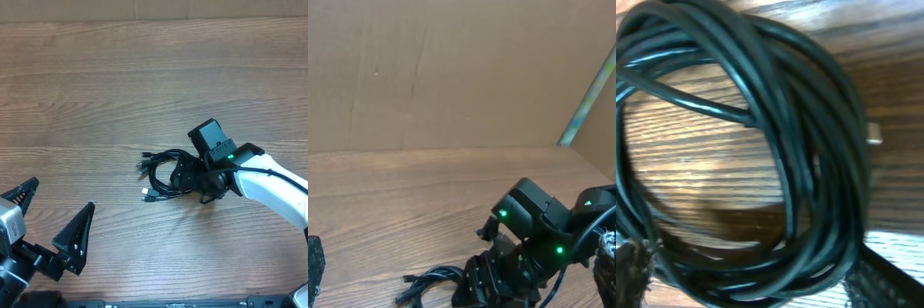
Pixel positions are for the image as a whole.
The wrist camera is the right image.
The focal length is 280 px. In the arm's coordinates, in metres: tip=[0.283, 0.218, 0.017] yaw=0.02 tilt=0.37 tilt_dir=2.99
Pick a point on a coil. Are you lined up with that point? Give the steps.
Coil: at (809, 128)
Where the gripper would land: (774, 213)
Error right in the image ≈ 0.015 m
Error up in the image ≈ 0.044 m
Image right, in the arm's axes = (cos(yaw), sin(yaw)) = (cos(0.02), sin(0.02)) = (1.000, 0.020)
Image up, in the arm's axes = (-sin(yaw), cos(yaw)) = (-0.020, 1.000)
Move = error right × image right + error up × image up = 0.015 × (1.000, 0.020) + 0.044 × (-0.020, 1.000) = (0.014, 0.044) m
Goal = tip + move = (0.283, 0.218) + (0.014, 0.044) = (0.297, 0.262) m
Distance to move = √(0.014² + 0.044²) = 0.046 m
Lined up (within 0.02 m)? 0.046 ≥ 0.02, so no
